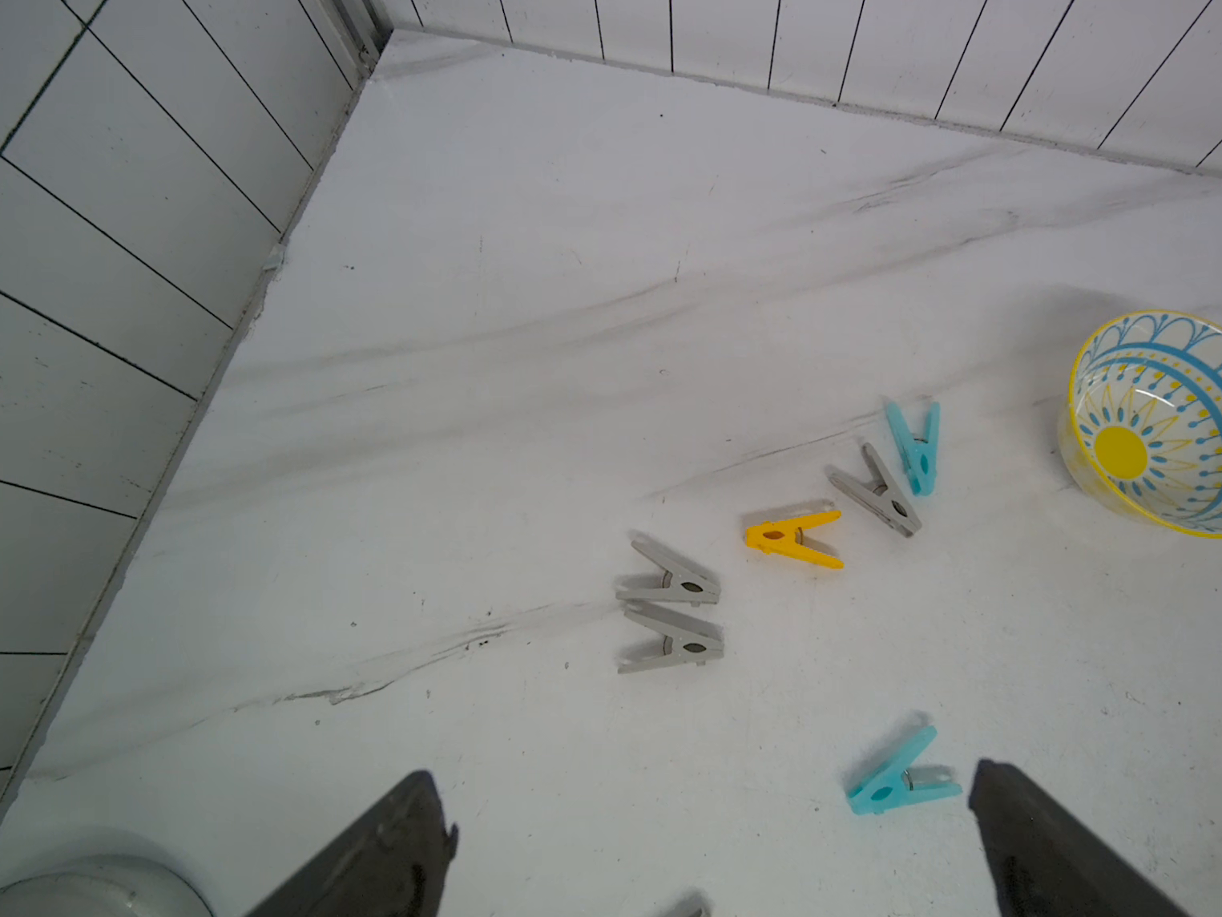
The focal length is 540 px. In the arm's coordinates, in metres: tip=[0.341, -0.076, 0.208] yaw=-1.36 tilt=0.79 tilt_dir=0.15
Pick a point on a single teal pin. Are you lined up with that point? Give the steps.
Single teal pin: pixel (895, 774)
Where the gripper would land, going straight down: (673, 712)
Offset right in the picture ≈ 0.110 m
Offset up in the picture ≈ -0.028 m
Picture right, in the arm's axes = (cos(yaw), sin(yaw)) = (cos(-1.36), sin(-1.36)) = (0.209, -0.978)
Picture up, in the arm's axes = (-sin(yaw), cos(yaw)) = (0.978, 0.209)
Move = offset right × picture right + offset up × picture up = 0.110 × (0.209, -0.978) + (-0.028) × (0.978, 0.209) = (-0.004, -0.113) m
Target = tip + move = (0.341, -0.076) + (-0.004, -0.113) = (0.337, -0.189) m
Distance to move = √((-0.004)² + (-0.113)²) = 0.113 m
Lined up (within 0.02 m)? 0.113 ≥ 0.02, so no
